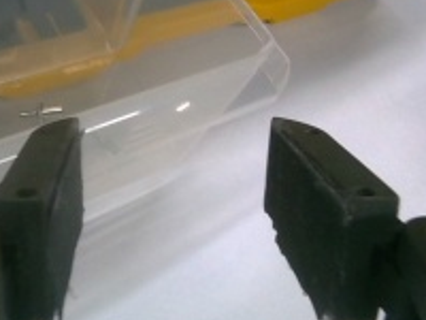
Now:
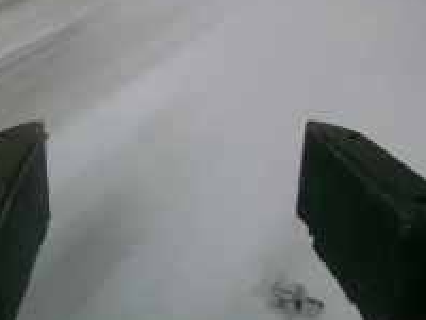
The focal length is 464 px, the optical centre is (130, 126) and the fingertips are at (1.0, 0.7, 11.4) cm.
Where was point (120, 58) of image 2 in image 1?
[194, 225]
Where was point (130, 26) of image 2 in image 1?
[206, 195]
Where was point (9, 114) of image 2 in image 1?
[104, 266]
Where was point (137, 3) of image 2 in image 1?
[214, 173]
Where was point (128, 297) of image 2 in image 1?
out of view
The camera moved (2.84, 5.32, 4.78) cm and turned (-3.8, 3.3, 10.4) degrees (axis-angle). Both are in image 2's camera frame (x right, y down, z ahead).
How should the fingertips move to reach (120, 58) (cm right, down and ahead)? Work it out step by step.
In image 1: (194, 225)
Lens distortion: small
With the camera's turn undone = (194, 225) rotated by (3.8, -3.3, -10.4) degrees = (180, 182)
Parallax in y = 182 - 58 = 124 px
Pixels from centre = 182 - 126 = 56 px
Depth = (focal length * move down - pixels from centre * move ahead) / parallax = (464 * 5.32 - 56 * 4.78) / 124 = (2468.48 - 267.68) / 124 = 2200.8 / 124 = 17.7 cm
Right of the camera = (x - centre x) * depth / focal length = (120 - 130) * 17.7 / 464 = -0.4 cm
Down from the camera = (y - centre y) * depth / focal length = (58 - 126) * 17.7 / 464 = -2.6 cm
Offset = (right, down, depth) - fingertips = (-0.4, -2.6, 17.7) - (1.0, 0.7, 11.4) = (-1.4, -3.3, 6.3) cm
If I closed now, would that point be between the fingertips? no
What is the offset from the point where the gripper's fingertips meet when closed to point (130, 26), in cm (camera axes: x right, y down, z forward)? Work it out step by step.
In image 1: (206, 195)
Lens distortion: small
With the camera's turn undone = (206, 195) rotated by (3.8, -3.3, -10.4) degrees = (187, 151)
Parallax in y = 151 - 26 = 125 px
Pixels from centre = 151 - 126 = 25 px
Depth = (focal length * move down - pixels from centre * move ahead) / parallax = (464 * 5.32 - 25 * 4.78) / 125 = (2468.48 - 119.5) / 125 = 2348.98 / 125 = 18.8 cm
Right of the camera = (x - centre x) * depth / focal length = (130 - 130) * 18.8 / 464 = 0.0 cm
Down from the camera = (y - centre y) * depth / focal length = (26 - 126) * 18.8 / 464 = -4.1 cm
Offset = (right, down, depth) - fingertips = (0.0, -4.1, 18.8) - (1.0, 0.7, 11.4) = (-1.0, -4.8, 7.4) cm
If I closed now, would that point be between the fingertips? no
